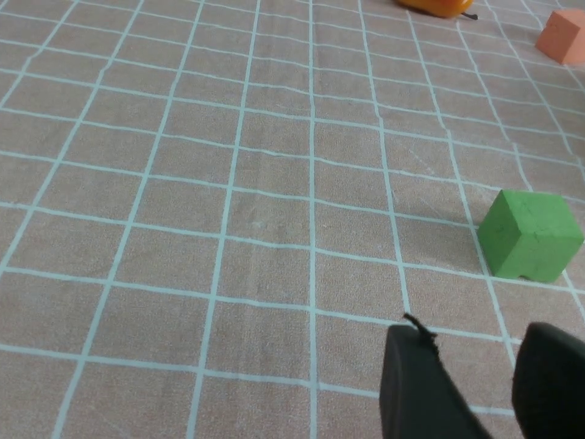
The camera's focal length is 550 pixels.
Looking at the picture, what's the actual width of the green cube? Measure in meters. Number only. 0.06
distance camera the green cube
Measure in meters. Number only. 0.29
